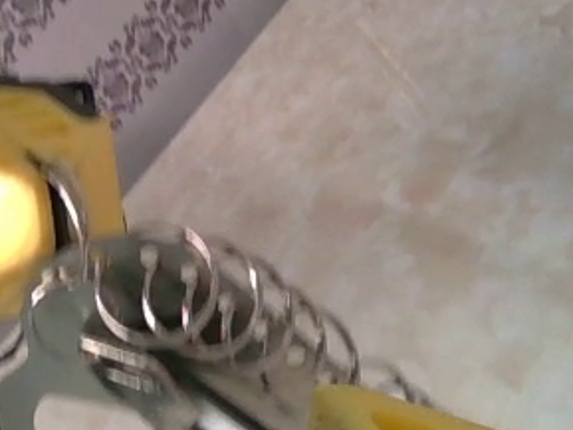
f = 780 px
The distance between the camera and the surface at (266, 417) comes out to 15.2 centimetres.
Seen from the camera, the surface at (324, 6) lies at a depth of 76.9 centimetres.
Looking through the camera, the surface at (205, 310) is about 14.1 centimetres away.
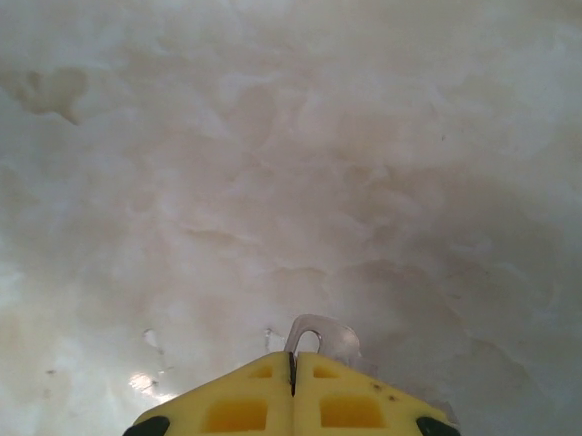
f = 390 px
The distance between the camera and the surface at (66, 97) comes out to 18.7 centimetres.
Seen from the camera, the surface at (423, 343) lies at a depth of 12.6 centimetres.
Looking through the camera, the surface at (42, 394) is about 16.3 centimetres away.
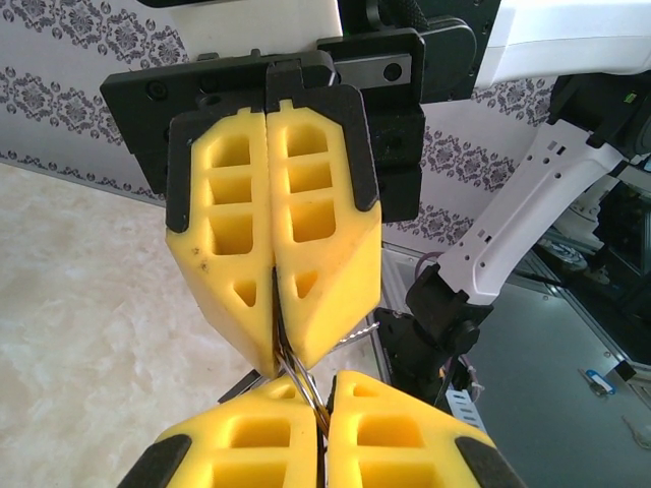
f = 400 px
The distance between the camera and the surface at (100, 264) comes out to 48.1 centimetres.
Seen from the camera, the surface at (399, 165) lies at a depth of 14.9 centimetres.
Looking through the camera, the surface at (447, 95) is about 21.3 centimetres away.
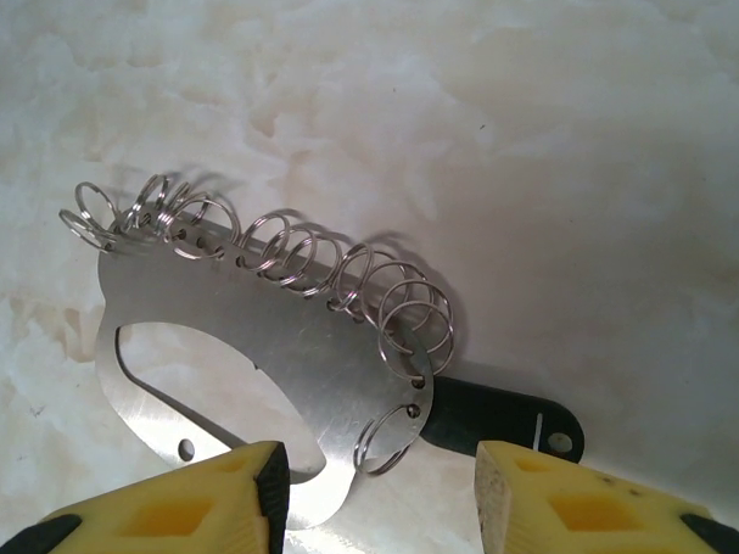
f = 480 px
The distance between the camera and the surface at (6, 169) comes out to 23.1 centimetres.
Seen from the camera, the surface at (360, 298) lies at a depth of 15.5 centimetres.
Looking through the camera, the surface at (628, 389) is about 12.5 centimetres away.
